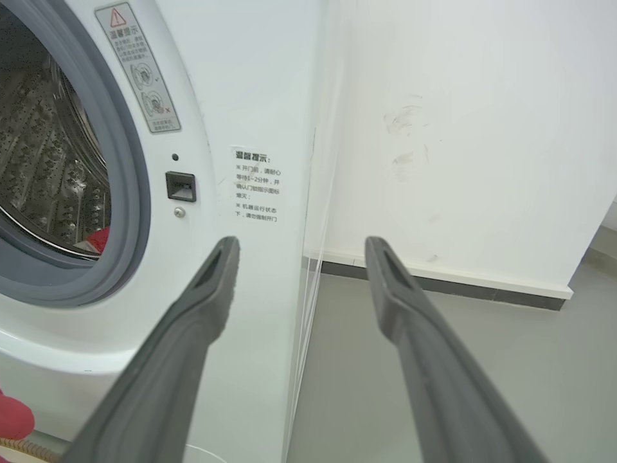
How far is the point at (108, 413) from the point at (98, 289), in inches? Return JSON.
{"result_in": 11.9}
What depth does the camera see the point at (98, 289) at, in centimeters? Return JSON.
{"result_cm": 30.4}
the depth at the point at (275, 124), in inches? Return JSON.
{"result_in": 7.3}
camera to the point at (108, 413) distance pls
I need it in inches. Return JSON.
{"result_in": 2.2}
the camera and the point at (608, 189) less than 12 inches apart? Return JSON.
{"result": false}
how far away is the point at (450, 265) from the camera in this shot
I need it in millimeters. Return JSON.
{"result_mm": 873}
